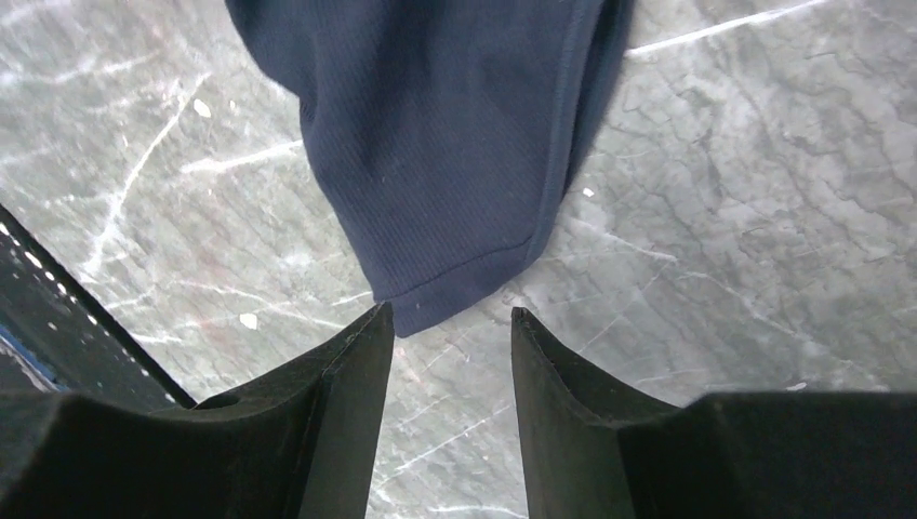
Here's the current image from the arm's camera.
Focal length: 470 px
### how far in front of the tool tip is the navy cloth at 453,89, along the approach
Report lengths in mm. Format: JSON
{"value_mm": 78}

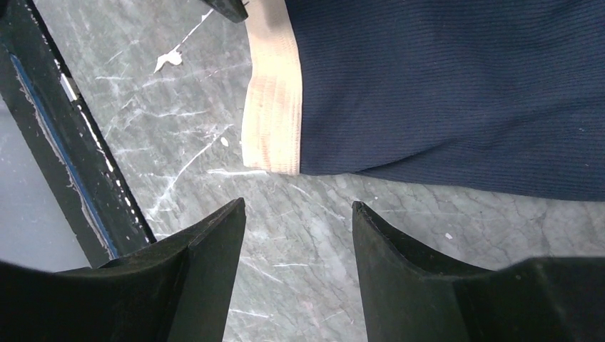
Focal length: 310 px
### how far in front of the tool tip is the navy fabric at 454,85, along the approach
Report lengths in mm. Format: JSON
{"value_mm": 55}

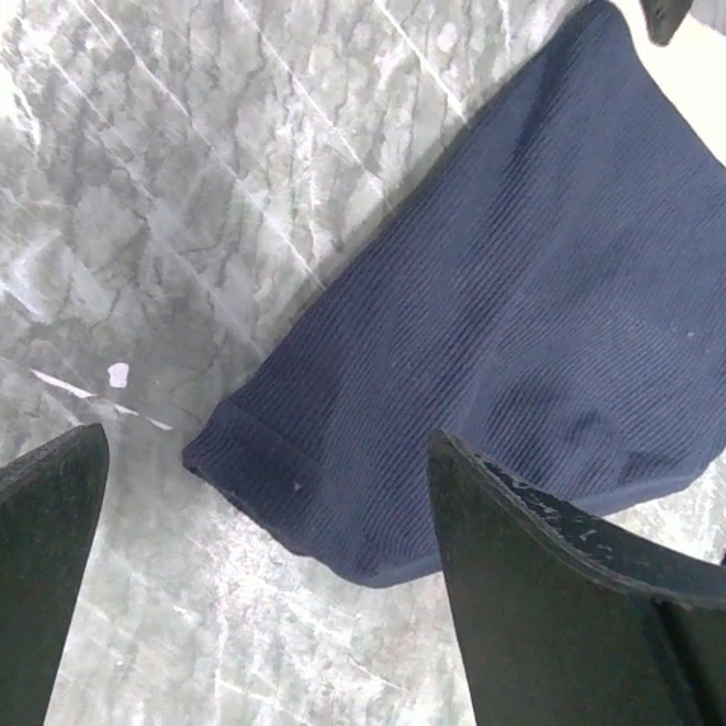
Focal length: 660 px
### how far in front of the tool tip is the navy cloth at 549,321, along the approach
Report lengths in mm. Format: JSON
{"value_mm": 70}

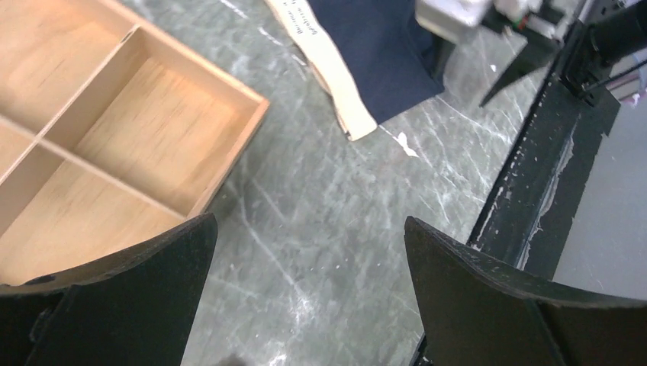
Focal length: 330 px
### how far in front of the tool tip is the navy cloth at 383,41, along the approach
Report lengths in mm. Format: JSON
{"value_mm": 276}

